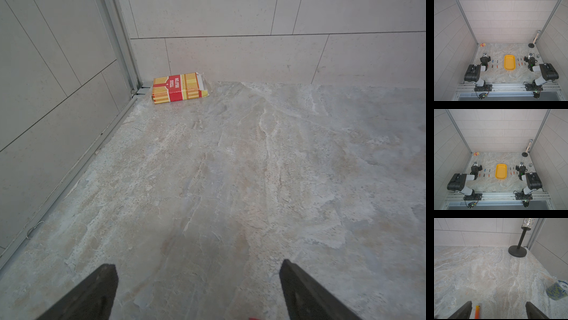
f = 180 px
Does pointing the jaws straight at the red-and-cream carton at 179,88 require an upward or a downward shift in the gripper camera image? up
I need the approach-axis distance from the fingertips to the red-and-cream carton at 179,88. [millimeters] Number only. 296
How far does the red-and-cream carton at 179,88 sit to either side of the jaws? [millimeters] 40 to the left
